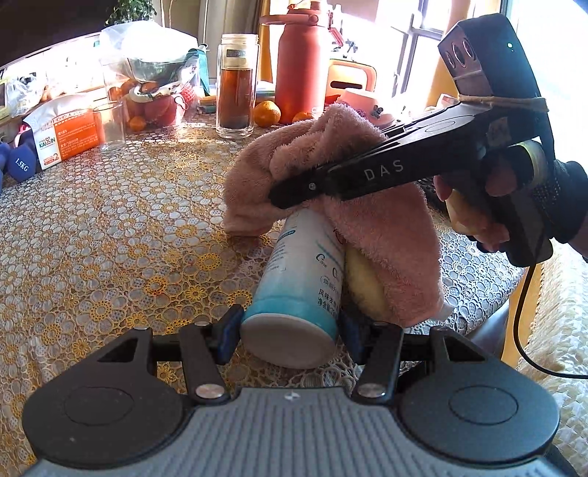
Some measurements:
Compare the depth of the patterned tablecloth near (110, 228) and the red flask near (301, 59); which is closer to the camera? the patterned tablecloth
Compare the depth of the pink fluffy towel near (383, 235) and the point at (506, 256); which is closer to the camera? the pink fluffy towel near (383, 235)
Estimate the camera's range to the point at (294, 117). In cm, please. about 45.5 centimetres
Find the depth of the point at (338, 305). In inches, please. about 5.1 inches
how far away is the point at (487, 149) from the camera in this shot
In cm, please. about 10.7 centimetres
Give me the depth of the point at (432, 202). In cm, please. about 33.2 centimetres
